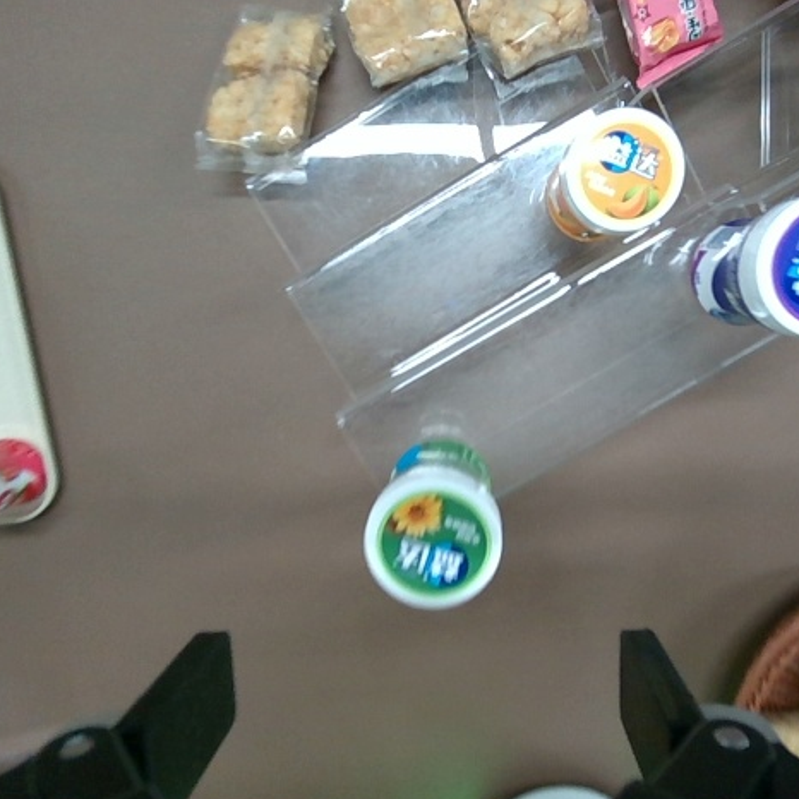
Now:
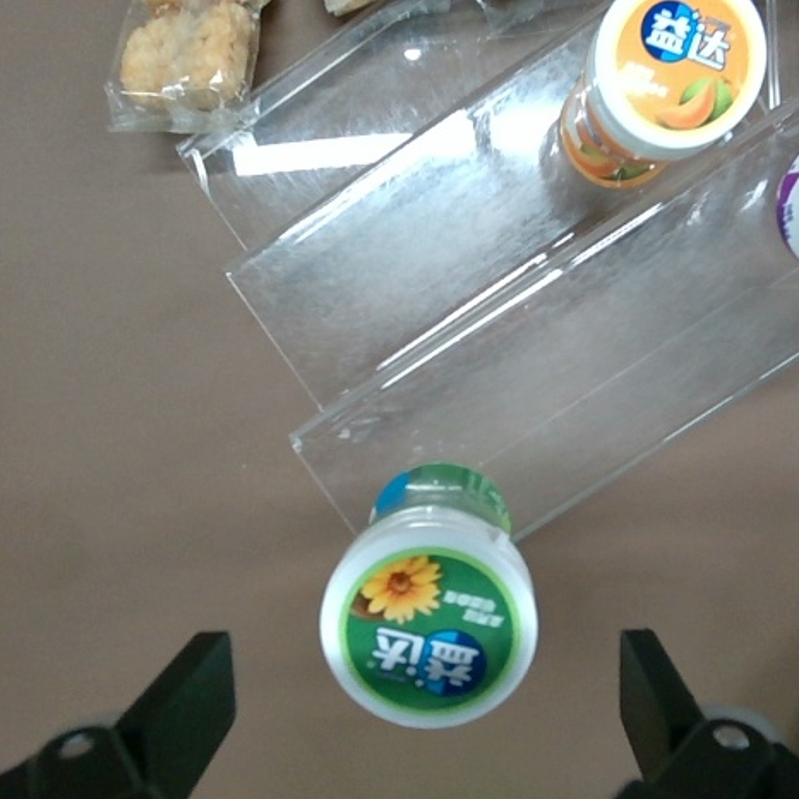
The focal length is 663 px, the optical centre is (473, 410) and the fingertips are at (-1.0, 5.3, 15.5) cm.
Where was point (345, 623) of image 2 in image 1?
[380, 536]
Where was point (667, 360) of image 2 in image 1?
[610, 377]
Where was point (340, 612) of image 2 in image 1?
[377, 529]
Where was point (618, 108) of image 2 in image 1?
[580, 201]
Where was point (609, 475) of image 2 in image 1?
[565, 456]
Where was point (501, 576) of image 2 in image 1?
[481, 513]
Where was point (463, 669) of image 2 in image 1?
[453, 570]
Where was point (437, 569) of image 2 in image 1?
[441, 505]
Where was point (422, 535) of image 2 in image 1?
[433, 482]
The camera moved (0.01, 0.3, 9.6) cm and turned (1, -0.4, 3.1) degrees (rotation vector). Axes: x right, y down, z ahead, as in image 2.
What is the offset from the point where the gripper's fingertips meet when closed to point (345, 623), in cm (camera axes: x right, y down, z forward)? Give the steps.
In image 1: (380, 536)
Lens distortion: small
With the camera's turn undone = (380, 536) rotated by (-1, 0.4, -3.1) degrees = (392, 553)
Parallax in y = 553 - 623 = -70 px
Pixels from centre = 553 - 410 = 143 px
Depth = (focal length * move down - pixels from centre * move ahead) / parallax = (663 * 0.3 - 143 * 9.6) / (-70) = (198.9 - 1372.8) / (-70) = -1173.9 / (-70) = 16.8 cm
Right of the camera = (x - centre x) * depth / focal length = (345 - 473) * 16.8 / 663 = -3.2 cm
Down from the camera = (y - centre y) * depth / focal length = (623 - 410) * 16.8 / 663 = 5.4 cm
From the fingertips = (right, down, depth) - fingertips = (-3.2, 5.4, 16.8) - (-1.0, 5.3, 15.5) = (-2.2, 0.1, 1.3) cm
Would the fingertips close on that exact spot? maybe
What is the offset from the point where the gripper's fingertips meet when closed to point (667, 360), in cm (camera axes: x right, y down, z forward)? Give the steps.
In image 1: (610, 377)
Lens distortion: small
With the camera's turn undone = (610, 377) rotated by (-1, 0.4, -3.1) degrees = (613, 381)
Parallax in x = 613 - 667 = -54 px
Pixels from centre = 613 - 473 = 140 px
Depth = (focal length * move right - pixels from centre * move ahead) / parallax = (663 * 0.01 - 140 * 9.6) / (-54) = (6.63 - 1344) / (-54) = -1337.37 / (-54) = 24.8 cm
Right of the camera = (x - centre x) * depth / focal length = (667 - 473) * 24.8 / 663 = 7.3 cm
Down from the camera = (y - centre y) * depth / focal length = (360 - 410) * 24.8 / 663 = -1.9 cm
From the fingertips = (right, down, depth) - fingertips = (7.3, -1.9, 24.8) - (-1.0, 5.3, 15.5) = (8.3, -7.2, 9.3) cm
Would the fingertips close on that exact spot? no
